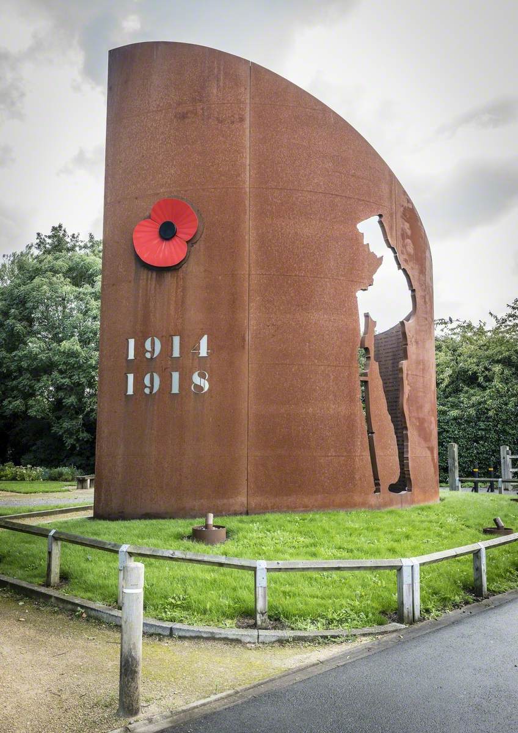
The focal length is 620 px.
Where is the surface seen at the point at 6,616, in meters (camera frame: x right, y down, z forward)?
(-2.83, 2.79, 6.98)

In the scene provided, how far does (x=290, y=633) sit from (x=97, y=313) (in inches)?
1047

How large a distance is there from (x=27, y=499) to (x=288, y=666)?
51.1 feet

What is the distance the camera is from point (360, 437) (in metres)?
13.2

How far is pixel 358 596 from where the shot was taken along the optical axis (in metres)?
7.16

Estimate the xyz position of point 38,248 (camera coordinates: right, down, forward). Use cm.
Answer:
(-1347, -719, 3816)

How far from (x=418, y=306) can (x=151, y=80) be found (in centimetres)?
814

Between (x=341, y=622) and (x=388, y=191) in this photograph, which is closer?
(x=341, y=622)

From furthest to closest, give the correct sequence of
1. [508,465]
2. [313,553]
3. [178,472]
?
[508,465] > [178,472] > [313,553]

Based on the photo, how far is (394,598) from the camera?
705 centimetres

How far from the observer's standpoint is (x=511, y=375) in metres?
27.0

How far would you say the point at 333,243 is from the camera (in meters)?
13.4

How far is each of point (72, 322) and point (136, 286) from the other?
60.4 ft

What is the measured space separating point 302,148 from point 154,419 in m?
6.59

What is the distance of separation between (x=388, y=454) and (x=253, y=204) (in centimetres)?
611

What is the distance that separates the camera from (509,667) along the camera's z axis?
5.31 metres

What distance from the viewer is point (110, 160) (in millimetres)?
14234

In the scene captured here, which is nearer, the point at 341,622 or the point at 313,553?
the point at 341,622

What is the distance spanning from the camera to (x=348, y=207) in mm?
13758

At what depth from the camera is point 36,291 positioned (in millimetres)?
31641

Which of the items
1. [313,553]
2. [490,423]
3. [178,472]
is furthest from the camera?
[490,423]

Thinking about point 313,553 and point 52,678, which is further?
point 313,553

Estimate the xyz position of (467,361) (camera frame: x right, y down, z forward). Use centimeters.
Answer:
(956, -21, 2858)
